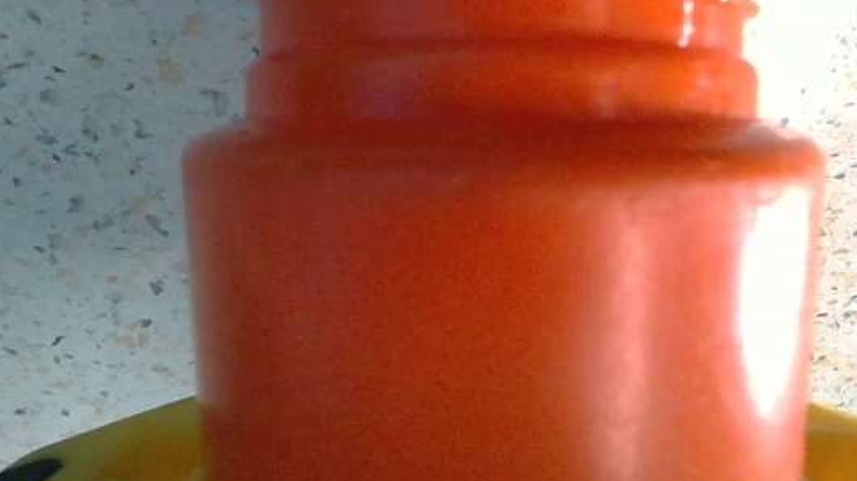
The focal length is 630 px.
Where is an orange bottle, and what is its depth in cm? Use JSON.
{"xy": [502, 224], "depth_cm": 4.3}
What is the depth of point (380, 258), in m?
0.045
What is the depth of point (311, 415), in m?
0.048
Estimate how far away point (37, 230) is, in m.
0.111
